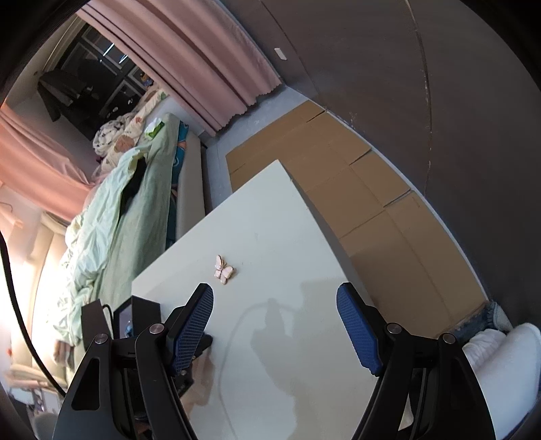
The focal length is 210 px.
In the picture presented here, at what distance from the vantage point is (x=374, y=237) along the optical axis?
611 mm

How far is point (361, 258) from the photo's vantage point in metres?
0.607

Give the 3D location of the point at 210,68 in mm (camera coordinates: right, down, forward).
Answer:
(-435, -1134, 1054)

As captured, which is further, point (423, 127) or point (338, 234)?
point (338, 234)

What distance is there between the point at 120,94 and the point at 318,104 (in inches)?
92.04

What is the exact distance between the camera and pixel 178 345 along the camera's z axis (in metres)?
0.067

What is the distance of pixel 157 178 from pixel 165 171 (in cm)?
8.9

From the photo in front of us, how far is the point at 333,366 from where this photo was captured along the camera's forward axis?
151 mm

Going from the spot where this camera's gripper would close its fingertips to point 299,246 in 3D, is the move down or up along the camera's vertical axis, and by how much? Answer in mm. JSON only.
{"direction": "up", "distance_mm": 21}

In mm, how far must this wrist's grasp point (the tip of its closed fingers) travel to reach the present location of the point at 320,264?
85

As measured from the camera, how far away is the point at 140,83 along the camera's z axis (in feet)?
5.182

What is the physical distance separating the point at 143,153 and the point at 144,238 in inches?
18.15

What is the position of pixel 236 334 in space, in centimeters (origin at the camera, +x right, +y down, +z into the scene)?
(-4.3, 11.8, 22.0)

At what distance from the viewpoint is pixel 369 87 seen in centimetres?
46.0

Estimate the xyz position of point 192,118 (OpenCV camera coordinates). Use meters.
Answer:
(-0.625, -0.881, 1.354)

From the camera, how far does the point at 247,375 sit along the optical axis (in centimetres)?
19.0

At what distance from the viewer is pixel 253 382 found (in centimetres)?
18.3

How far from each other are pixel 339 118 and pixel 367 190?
1.548 ft

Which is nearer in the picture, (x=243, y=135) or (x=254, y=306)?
(x=254, y=306)

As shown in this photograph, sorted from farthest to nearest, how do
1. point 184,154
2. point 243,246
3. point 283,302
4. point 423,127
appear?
1. point 184,154
2. point 423,127
3. point 243,246
4. point 283,302

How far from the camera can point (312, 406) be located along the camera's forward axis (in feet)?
0.466

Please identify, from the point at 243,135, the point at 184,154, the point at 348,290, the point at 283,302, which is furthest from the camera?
the point at 243,135

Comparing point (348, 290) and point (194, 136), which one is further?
point (194, 136)

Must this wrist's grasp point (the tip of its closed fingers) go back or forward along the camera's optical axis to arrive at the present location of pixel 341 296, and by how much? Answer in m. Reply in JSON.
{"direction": "back", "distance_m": 0.022}

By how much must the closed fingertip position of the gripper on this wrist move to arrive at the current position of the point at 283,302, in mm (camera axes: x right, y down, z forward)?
(9, 35, 77)

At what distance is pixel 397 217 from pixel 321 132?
59.6cm

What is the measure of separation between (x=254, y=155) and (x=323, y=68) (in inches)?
25.23
